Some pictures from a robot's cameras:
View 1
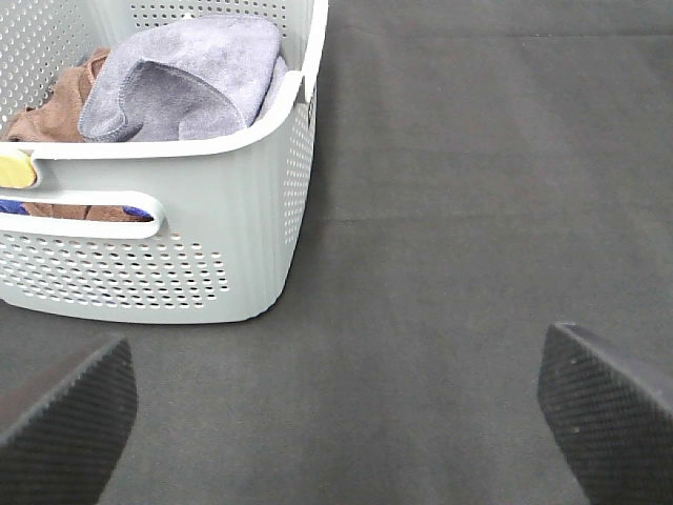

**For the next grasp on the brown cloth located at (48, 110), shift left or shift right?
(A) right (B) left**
(B) left

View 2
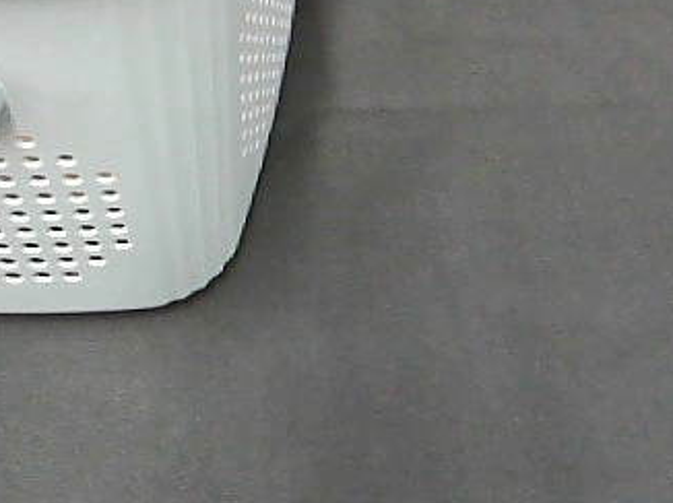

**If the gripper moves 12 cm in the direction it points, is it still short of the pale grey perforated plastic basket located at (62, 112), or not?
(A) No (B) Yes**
(B) Yes

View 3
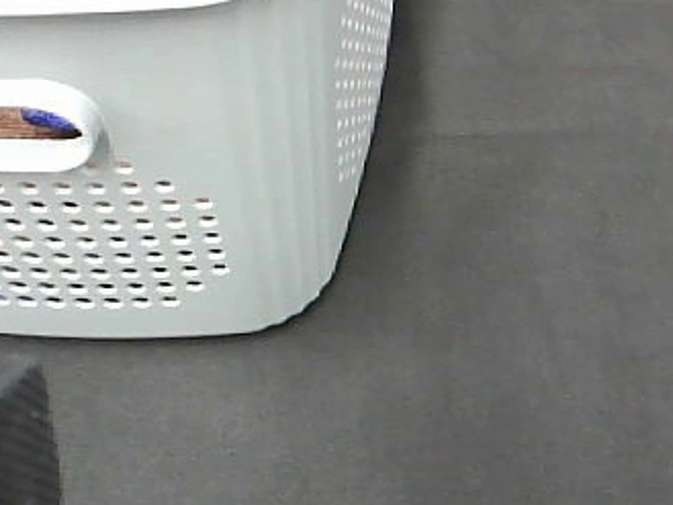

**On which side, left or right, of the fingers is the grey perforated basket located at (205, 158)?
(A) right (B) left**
(B) left

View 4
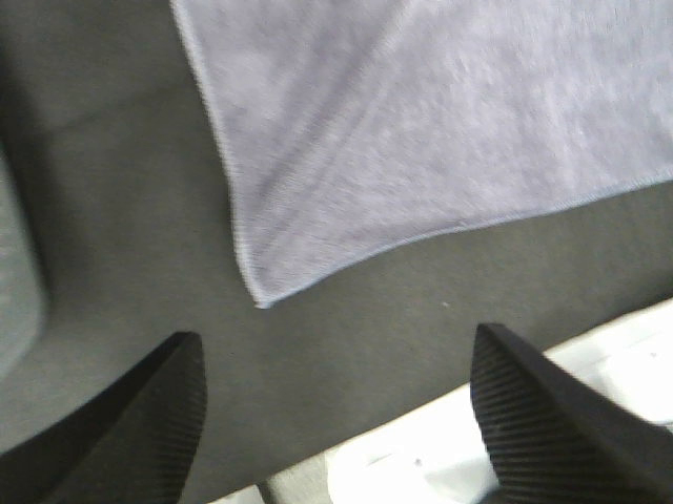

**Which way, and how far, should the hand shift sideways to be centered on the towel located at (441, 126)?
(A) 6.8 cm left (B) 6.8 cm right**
(B) 6.8 cm right

